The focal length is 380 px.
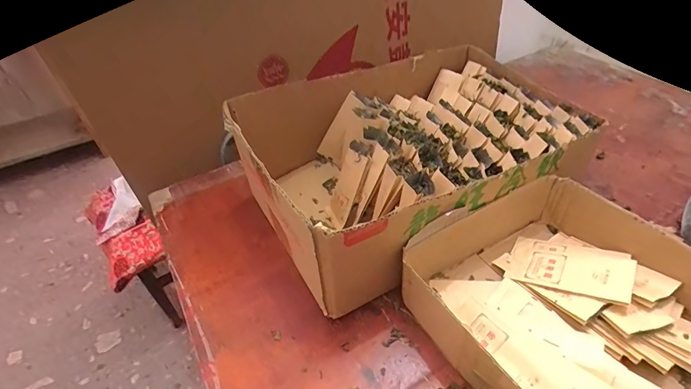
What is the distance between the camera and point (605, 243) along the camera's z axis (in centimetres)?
41.1

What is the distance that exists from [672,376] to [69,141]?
6.840ft

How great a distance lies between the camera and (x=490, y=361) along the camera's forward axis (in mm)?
292

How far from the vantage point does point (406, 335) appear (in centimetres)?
38.7

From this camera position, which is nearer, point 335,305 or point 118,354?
point 335,305

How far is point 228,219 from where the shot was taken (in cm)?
51.0

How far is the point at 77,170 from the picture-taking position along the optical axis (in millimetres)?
1789

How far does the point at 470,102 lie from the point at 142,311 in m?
1.278

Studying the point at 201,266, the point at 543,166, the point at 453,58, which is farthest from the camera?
the point at 453,58

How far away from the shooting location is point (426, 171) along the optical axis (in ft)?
1.256

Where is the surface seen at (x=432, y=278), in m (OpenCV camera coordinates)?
(0.096, 0.093, 0.425)

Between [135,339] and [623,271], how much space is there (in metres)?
1.332

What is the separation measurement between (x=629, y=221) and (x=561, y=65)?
48.7 centimetres

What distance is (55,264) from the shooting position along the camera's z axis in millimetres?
1513

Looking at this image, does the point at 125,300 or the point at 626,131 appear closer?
the point at 626,131

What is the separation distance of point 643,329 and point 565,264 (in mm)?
81

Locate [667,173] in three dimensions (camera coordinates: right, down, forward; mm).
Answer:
(438, -28, 522)

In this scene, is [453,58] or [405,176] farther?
[453,58]

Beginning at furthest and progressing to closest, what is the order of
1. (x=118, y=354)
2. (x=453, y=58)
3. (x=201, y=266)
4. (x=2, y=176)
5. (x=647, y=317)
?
(x=2, y=176) > (x=118, y=354) > (x=453, y=58) > (x=201, y=266) > (x=647, y=317)

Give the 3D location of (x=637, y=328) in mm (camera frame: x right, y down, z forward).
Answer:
(256, 117, 336)

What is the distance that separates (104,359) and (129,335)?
3.75 inches

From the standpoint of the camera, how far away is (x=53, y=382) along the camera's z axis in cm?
118.6

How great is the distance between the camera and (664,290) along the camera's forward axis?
0.363 meters
